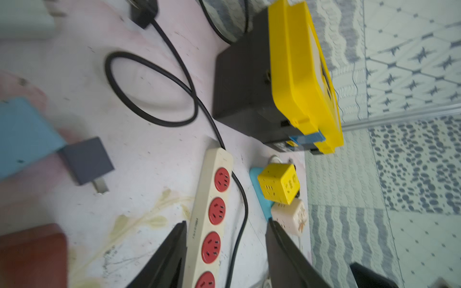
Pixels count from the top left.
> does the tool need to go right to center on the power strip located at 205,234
no
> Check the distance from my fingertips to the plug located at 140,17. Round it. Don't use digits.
twenty-five centimetres
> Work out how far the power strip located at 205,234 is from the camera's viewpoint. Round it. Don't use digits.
twenty-three centimetres
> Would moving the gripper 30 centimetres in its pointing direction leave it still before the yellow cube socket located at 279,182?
no
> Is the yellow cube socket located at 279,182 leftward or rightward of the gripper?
right
